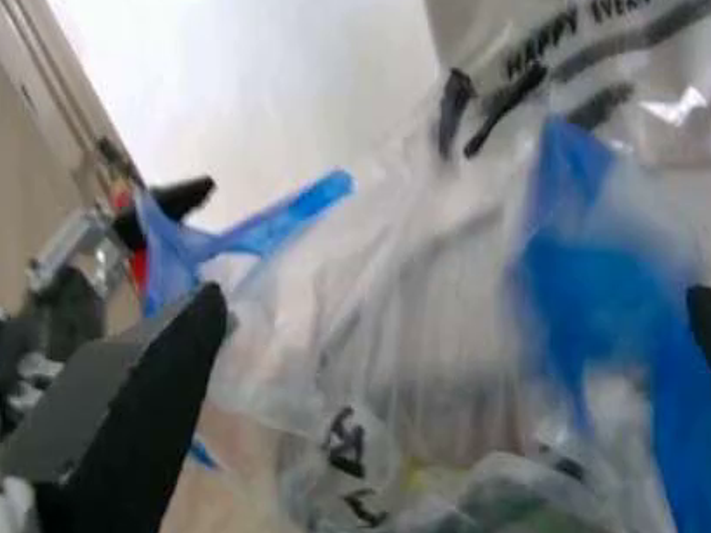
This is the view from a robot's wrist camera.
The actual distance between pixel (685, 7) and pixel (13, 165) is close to 223 cm.
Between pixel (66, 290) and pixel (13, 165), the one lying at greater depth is pixel (13, 165).
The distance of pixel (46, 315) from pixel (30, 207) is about 204 cm.
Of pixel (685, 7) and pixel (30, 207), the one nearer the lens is pixel (685, 7).
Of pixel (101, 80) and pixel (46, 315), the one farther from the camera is pixel (101, 80).
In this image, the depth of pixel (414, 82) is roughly 61 cm.
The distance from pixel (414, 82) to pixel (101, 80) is 58 cm.
